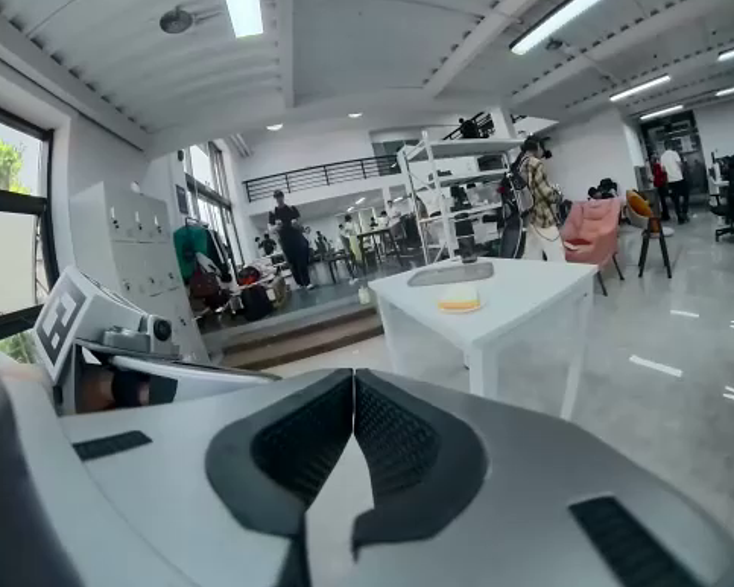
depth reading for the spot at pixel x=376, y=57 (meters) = 1.72
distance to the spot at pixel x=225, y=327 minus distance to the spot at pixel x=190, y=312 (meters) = 0.57
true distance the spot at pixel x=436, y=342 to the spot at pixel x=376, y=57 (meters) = 3.02
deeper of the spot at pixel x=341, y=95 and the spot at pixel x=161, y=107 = spot at pixel x=341, y=95
